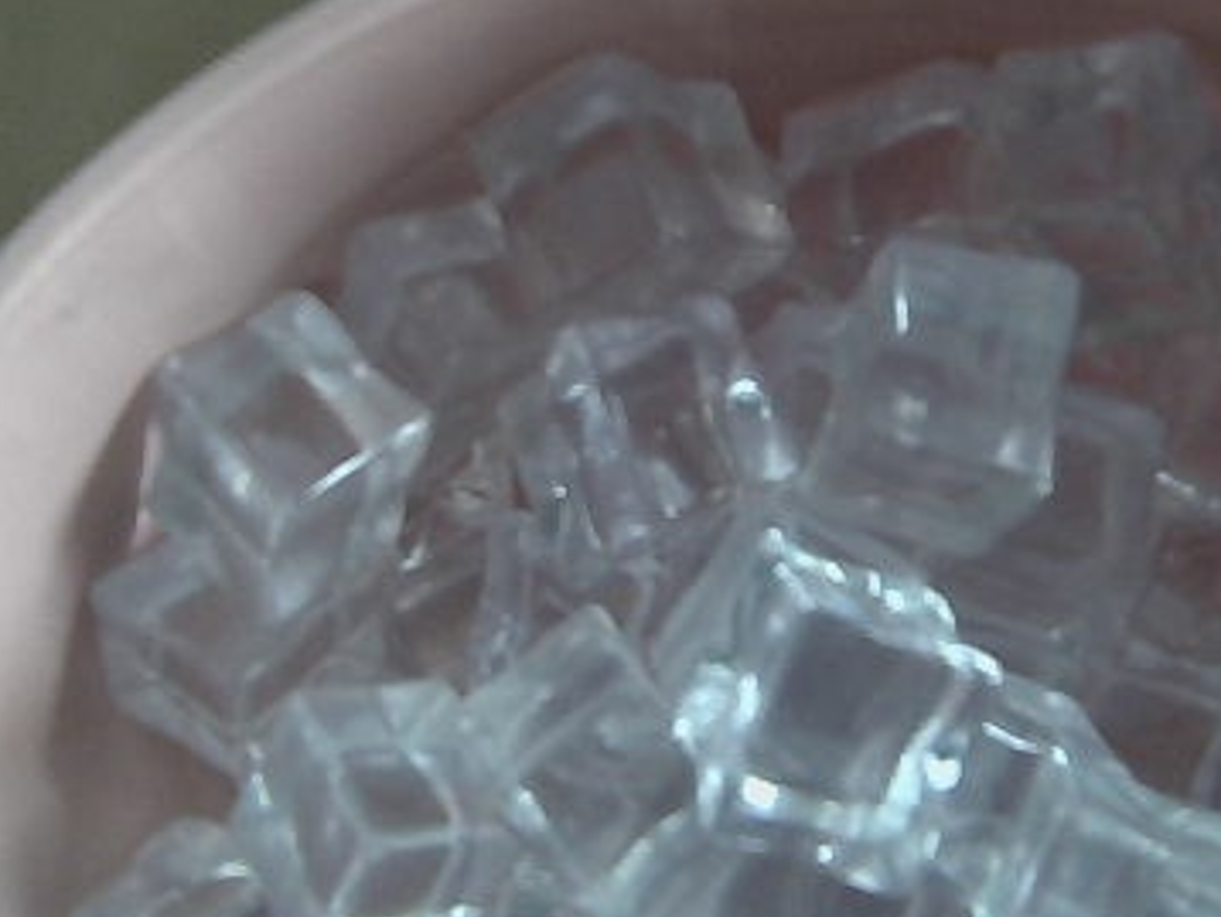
1. Please work out how wide the ice near column 932, row 455 is. Reply in plain English.
The ice near column 932, row 455 is roughly 2.2cm across.
2. Checking: how far is the ice near column 932, row 455 from my camera right now? Reply in plain English.
The depth of the ice near column 932, row 455 is 15.0cm.
